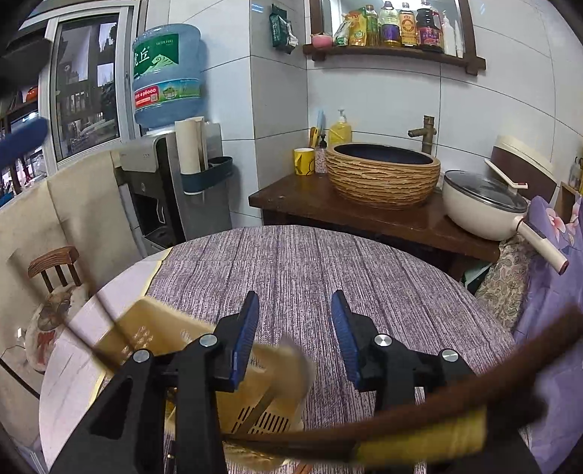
- Need depth of the yellow mug at x=304, y=161 from the camera.
- 91.4 centimetres.
- If I'm looking through this camera, how far away is the wooden counter at x=370, y=217?
- 58.8 centimetres.
- Can you tell how far the round purple-clothed table at x=313, y=266 is from the camera?
- 42.4 centimetres.
- Is it the cream pot at x=483, y=206 or the yellow plastic utensil holder at x=175, y=325 that's farther from the camera?
- The cream pot.
- What's the distance from my viewpoint to the point at x=223, y=293?
- 36.7 centimetres.
- Going by depth from the camera, is the thin stick at x=116, y=326 the nearer one relative to the point at x=366, y=111? Return a boolean.
- True
